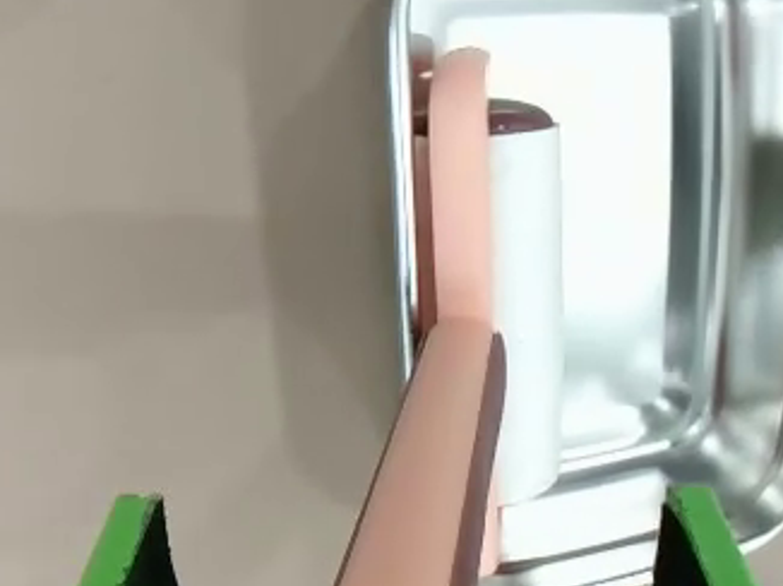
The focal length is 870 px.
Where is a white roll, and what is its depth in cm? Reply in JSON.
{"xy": [524, 147], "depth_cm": 20.0}
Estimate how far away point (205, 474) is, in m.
0.256
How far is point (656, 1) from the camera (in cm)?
24.7
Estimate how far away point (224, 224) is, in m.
0.237
